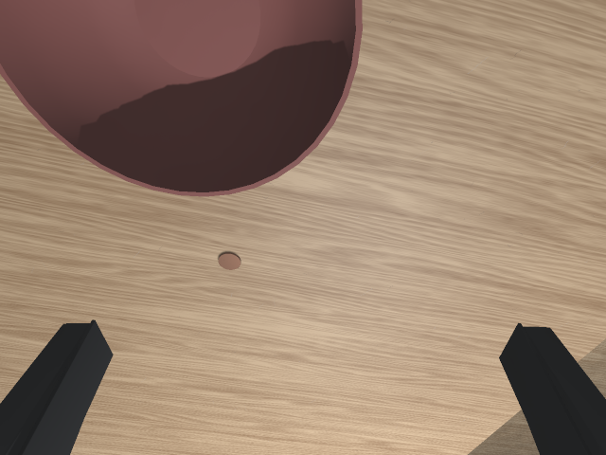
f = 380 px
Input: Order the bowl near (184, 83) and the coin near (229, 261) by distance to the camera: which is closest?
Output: The bowl.
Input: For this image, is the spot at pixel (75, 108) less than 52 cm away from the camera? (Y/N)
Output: Y.
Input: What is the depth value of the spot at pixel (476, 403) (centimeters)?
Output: 50.5 cm.
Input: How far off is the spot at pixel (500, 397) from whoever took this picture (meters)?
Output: 0.495 m.
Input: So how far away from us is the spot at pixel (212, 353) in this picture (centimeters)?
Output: 44.0 cm.
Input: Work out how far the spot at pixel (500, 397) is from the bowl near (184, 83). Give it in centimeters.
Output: 52.0 cm.
